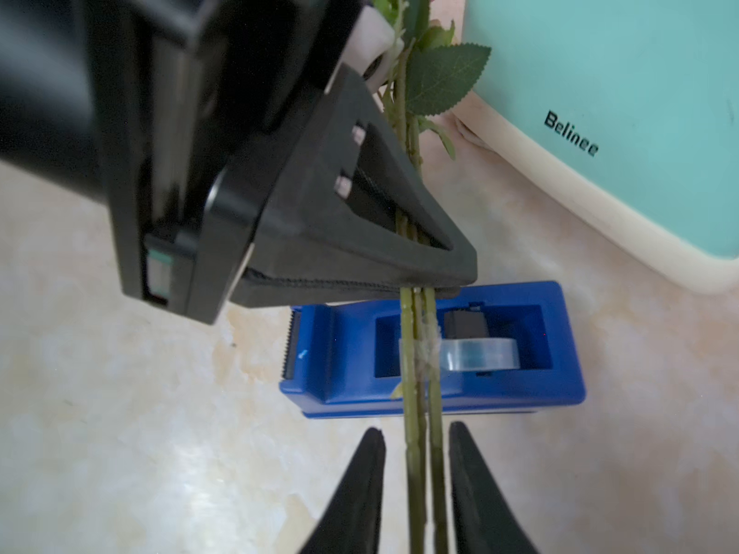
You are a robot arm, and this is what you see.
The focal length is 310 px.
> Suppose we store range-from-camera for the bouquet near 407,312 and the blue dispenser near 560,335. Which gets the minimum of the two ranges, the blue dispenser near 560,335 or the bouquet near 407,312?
the bouquet
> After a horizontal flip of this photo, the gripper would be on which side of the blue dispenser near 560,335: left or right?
right
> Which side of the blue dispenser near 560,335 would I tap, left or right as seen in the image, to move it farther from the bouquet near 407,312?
left
